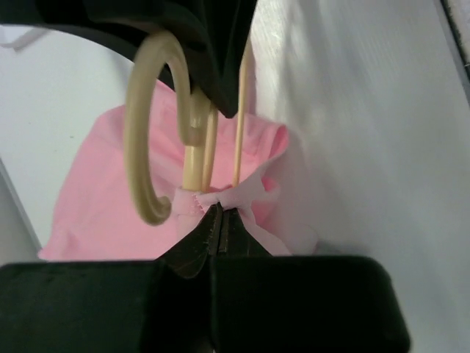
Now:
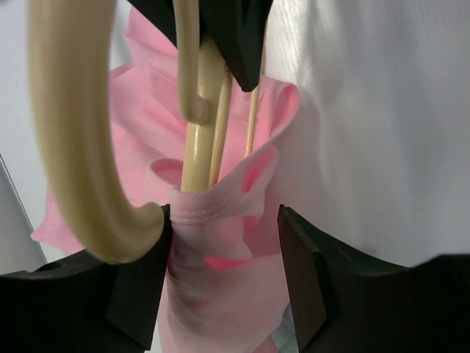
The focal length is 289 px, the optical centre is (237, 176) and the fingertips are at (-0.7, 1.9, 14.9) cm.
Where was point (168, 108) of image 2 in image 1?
[171, 139]
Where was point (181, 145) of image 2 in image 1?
[180, 169]
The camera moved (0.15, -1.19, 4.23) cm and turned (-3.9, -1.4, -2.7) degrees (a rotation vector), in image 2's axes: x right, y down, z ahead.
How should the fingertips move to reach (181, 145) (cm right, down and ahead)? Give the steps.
Same point in image 1: (180, 169)
Lens distortion: small
Without the rotation = (180, 169) rotated by (3.9, 1.4, 2.7) degrees = (188, 147)
Shift in x = 188 − 181 = 7 px, too small to triangulate
Depth ≈ 31.5 cm
Right of the camera ≈ -6.2 cm
Down from the camera ≈ -3.5 cm
From the fingertips = (right, down, depth) − fingertips = (-6.2, -3.5, 31.5) − (-0.7, 1.9, 14.9) = (-5.5, -5.4, 16.6) cm
Is that point where the fingertips would close? no
